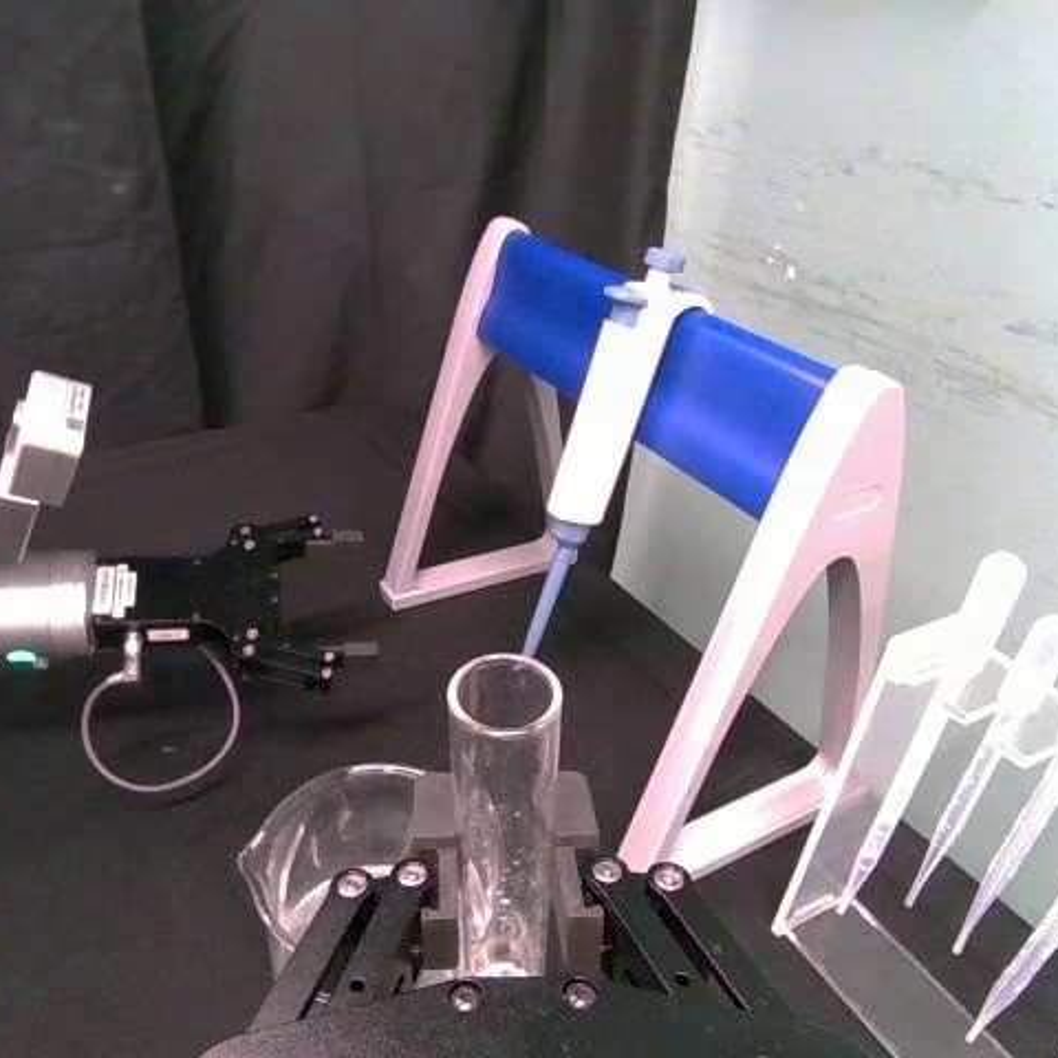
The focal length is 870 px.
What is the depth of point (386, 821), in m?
0.376
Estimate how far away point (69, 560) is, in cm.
44.9
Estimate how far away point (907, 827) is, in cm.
50.0
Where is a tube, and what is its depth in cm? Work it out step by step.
Location: (503, 695)
Edge pixels: (455, 815), (552, 815)
Span in the image = 552 − 455 = 97 px
Actual span ≈ 1.6 cm
Distance = focal length × actual span / span in the image = 870 × 1.6 / 97 = 14.4 cm
